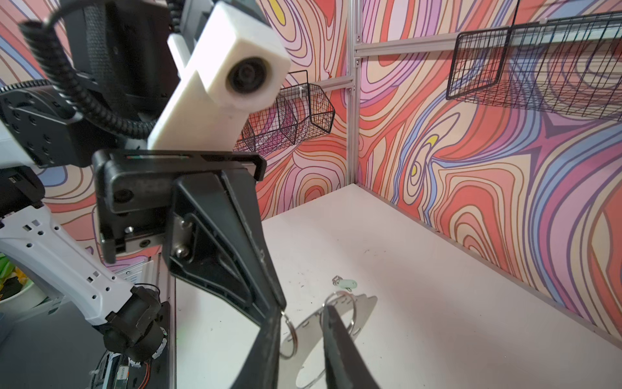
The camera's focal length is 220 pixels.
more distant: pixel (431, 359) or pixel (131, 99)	Pixel (431, 359)
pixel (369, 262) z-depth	23 inches
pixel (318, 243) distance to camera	26 inches
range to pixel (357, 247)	25 inches
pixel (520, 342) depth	16 inches
